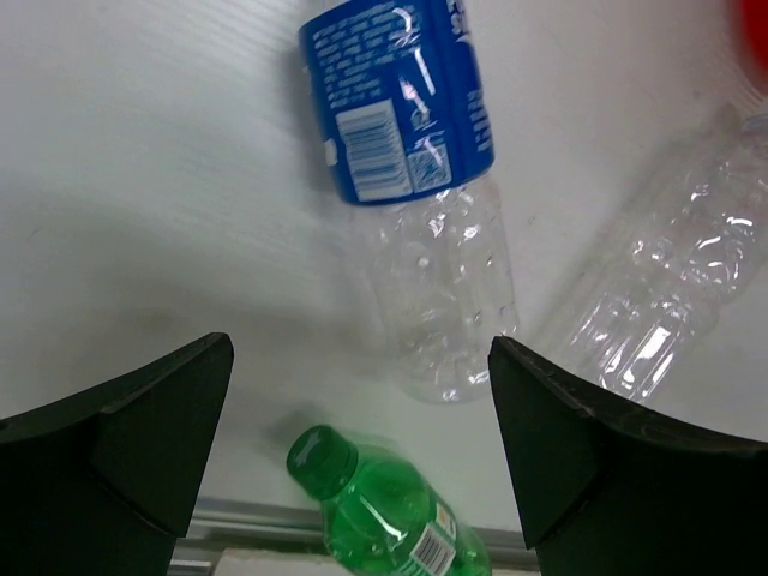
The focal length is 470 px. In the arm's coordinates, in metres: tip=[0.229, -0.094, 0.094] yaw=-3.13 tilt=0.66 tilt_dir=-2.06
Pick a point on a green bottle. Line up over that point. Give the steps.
Green bottle: pixel (388, 522)
Where the gripper would land: (303, 274)
Gap right in the picture ≈ 0.026 m
Gap up in the picture ≈ -0.113 m
Picture right, in the arm's axes = (cos(yaw), sin(yaw)) = (cos(-3.13), sin(-3.13)) = (-1.000, -0.012)
Picture up, in the arm's axes = (-sin(yaw), cos(yaw)) = (0.012, -1.000)
Move = gap right * picture right + gap up * picture up = 0.026 * (-1.000, -0.012) + (-0.113) * (0.012, -1.000) = (-0.027, 0.113) m
New position = tip + move = (0.229, -0.094) + (-0.027, 0.113) = (0.202, 0.019) m
Distance to move = sqrt((-0.027)^2 + 0.113^2) = 0.116 m
Already lined up (within 0.02 m)? 0.116 >= 0.02, so no
